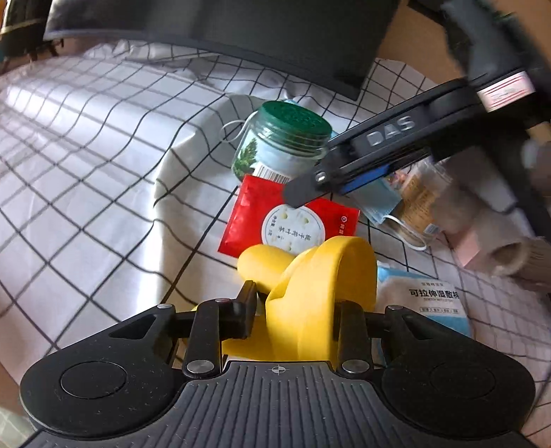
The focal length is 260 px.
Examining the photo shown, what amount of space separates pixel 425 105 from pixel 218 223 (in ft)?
0.563

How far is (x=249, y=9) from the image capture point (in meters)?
0.288

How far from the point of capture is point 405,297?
158 millimetres

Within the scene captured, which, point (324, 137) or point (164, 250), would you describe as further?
point (324, 137)

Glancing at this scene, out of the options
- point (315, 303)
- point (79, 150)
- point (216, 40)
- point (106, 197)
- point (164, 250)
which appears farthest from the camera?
point (216, 40)

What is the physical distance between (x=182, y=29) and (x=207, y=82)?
0.113 metres

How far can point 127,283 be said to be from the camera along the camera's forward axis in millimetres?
147

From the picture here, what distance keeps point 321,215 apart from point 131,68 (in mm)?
345

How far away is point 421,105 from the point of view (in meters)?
0.097

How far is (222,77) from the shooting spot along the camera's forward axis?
16.33 inches

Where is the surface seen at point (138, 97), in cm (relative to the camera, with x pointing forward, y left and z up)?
(25.7, 16.5, 15.2)

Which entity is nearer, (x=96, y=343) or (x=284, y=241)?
(x=96, y=343)

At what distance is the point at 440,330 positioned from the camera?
69 millimetres

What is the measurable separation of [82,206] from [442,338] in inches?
9.55

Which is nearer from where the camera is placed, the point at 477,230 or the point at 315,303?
the point at 315,303

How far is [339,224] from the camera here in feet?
0.678

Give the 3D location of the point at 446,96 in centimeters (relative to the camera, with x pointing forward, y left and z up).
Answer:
(8.9, -7.7, 5.8)

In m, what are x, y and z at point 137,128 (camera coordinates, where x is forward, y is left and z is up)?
(0.238, 0.147, 0.102)

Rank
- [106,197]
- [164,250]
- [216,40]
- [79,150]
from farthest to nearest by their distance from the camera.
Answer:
[216,40]
[79,150]
[106,197]
[164,250]

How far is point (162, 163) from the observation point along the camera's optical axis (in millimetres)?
221

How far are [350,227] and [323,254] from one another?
113mm

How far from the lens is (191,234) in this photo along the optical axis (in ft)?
0.633

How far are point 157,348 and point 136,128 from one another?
0.816 ft
